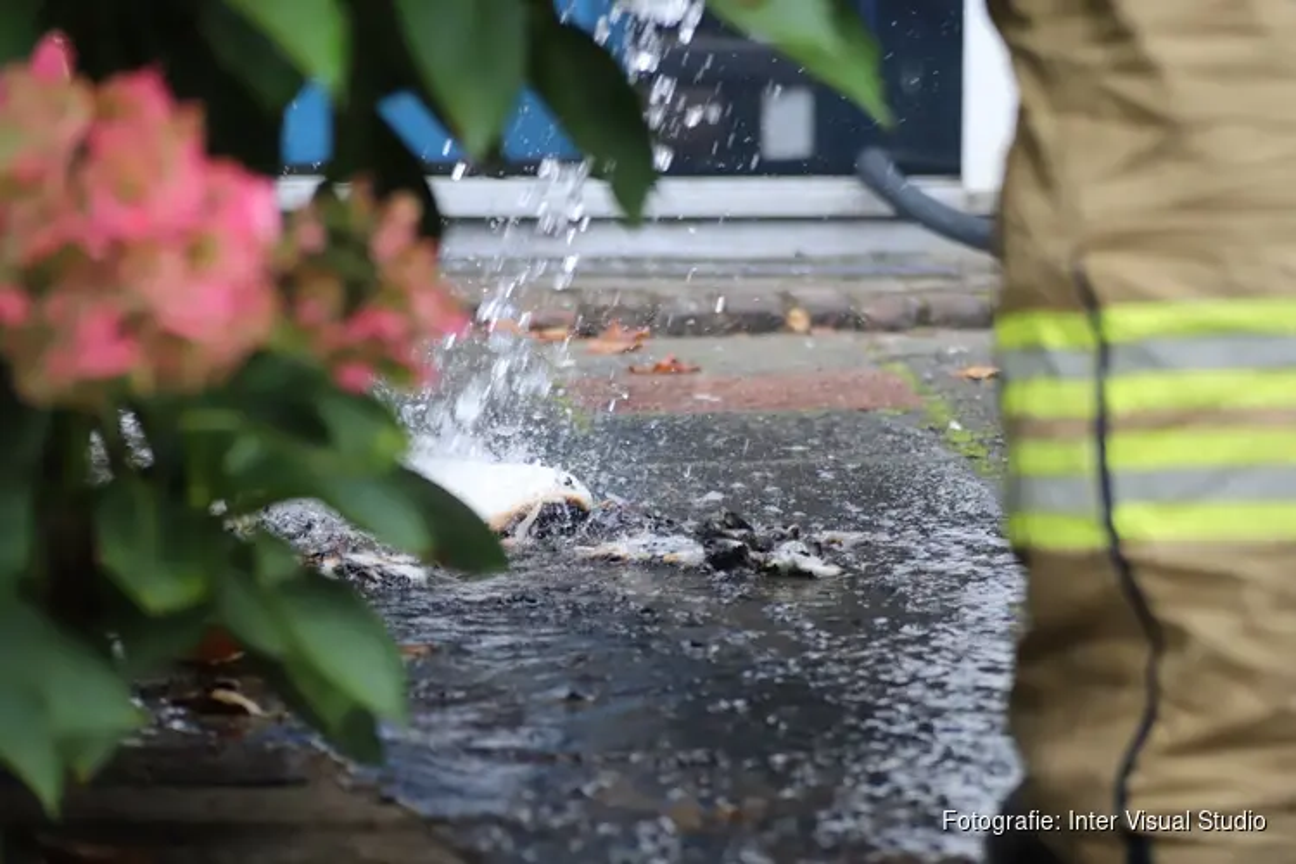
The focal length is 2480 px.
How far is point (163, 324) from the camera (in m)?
1.073
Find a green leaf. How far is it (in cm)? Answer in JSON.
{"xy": [595, 108], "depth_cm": 129.4}
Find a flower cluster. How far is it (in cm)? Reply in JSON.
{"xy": [365, 289], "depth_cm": 116.8}
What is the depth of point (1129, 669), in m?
1.308
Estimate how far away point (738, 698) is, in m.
1.706
